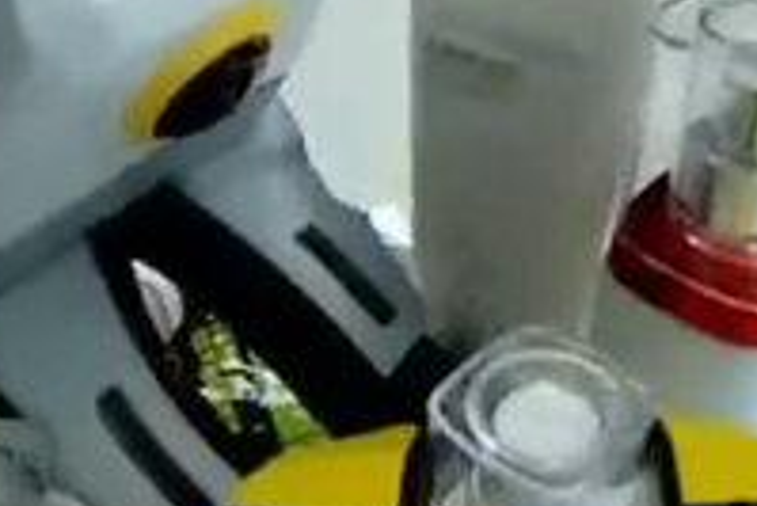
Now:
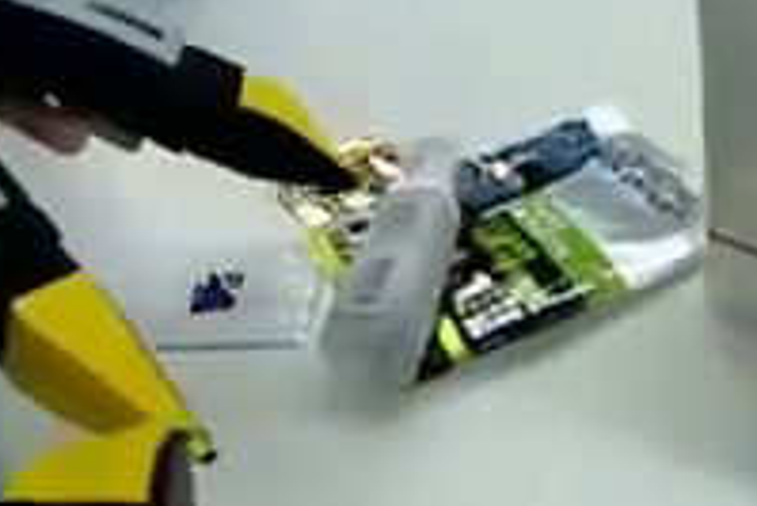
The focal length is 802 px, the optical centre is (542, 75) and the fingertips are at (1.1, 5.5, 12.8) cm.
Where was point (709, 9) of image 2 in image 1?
[423, 160]
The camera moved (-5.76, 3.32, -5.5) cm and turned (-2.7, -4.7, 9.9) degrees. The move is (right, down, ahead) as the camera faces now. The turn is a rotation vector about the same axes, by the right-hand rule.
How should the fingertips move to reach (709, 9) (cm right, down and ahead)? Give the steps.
Match in image 1: (423, 160)
Lens distortion: small
With the camera's turn undone = (423, 160) rotated by (2.7, 4.7, -9.9) degrees = (503, 135)
Shift in x = 503 - 709 = -206 px
Pixels from centre = 503 - 542 = -39 px
Depth = (focal length * move right - pixels from centre * move ahead) / shift = (802 * (-5.76) - (-39) * (-5.5)) / (-206) = (-4619.52 - 214.5) / (-206) = -4834.02 / (-206) = 23.5 cm
Right of the camera = (x - centre x) * depth / focal length = (709 - 542) * 23.5 / 802 = 4.9 cm
Down from the camera = (y - centre y) * depth / focal length = (9 - 75) * 23.5 / 802 = -1.9 cm
From the fingertips = (right, down, depth) - fingertips = (4.9, -1.9, 23.5) - (1.1, 5.5, 12.8) = (3.8, -7.4, 10.7) cm
Would closing now pinch that exact spot? no
